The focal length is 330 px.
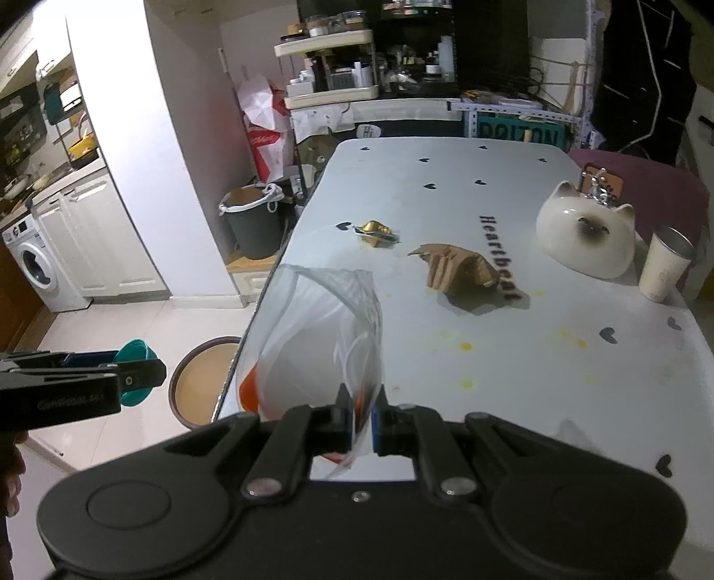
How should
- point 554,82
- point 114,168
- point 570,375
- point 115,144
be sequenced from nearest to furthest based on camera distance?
point 570,375
point 554,82
point 115,144
point 114,168

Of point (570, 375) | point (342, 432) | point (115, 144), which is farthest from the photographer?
point (115, 144)

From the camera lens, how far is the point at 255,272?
1414mm

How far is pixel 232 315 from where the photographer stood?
1.527m

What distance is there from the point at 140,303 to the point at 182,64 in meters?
1.388

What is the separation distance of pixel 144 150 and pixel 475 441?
142.7cm

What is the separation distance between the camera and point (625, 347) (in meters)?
0.335

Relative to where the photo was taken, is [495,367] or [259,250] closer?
[495,367]

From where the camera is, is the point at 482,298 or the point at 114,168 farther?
the point at 114,168

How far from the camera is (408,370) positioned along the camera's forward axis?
1.176ft

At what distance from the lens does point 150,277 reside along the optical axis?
151.3 centimetres

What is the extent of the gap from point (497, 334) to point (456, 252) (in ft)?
0.371

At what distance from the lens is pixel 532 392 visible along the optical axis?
319 mm

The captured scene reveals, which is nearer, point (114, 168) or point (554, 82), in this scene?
point (554, 82)

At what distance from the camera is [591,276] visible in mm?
427

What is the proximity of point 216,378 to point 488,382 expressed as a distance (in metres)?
0.689

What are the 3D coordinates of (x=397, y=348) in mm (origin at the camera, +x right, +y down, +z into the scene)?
(38, 43, 381)

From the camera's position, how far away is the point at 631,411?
27.5cm

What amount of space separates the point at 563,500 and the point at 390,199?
0.640 metres

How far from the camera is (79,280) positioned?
157.2 cm

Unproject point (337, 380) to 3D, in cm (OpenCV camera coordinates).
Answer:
(-1.0, 2.6, 12.2)

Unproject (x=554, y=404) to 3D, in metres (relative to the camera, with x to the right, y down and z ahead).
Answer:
(0.202, 0.100, 0.304)

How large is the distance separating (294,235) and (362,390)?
498 millimetres
